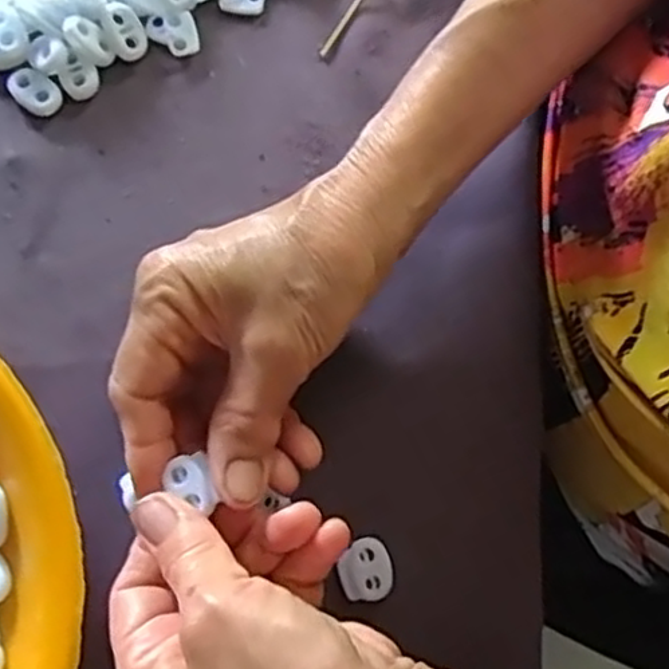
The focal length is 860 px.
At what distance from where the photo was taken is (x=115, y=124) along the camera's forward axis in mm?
352

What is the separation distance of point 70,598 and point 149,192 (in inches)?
6.23

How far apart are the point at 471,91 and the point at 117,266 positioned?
15.2 cm

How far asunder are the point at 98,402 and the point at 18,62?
0.144 m

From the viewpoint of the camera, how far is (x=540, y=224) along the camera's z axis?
13.57 inches

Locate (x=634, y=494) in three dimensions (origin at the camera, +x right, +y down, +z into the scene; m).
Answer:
(0.118, 0.063, 0.333)

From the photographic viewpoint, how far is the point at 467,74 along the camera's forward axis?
28.2 centimetres

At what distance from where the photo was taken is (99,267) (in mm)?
339

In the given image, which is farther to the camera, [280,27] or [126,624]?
[280,27]

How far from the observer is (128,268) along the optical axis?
1.121 feet

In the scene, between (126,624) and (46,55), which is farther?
(46,55)

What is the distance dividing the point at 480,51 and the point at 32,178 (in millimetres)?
183

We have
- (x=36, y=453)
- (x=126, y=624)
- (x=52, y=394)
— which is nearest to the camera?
(x=126, y=624)

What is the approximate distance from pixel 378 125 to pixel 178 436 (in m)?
0.124

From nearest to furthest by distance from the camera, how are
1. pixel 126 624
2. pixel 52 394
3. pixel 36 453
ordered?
pixel 126 624 < pixel 36 453 < pixel 52 394

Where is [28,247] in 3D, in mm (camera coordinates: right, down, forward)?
(-120, -34, 342)

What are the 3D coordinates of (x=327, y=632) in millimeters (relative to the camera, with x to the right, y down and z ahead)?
(-2, 81, 231)

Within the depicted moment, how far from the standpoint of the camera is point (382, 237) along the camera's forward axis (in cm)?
27.6

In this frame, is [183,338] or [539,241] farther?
[539,241]

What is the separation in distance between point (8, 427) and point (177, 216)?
10.5cm

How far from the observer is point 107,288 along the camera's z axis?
337 mm

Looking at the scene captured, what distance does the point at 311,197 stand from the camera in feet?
0.903

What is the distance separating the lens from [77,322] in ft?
1.093
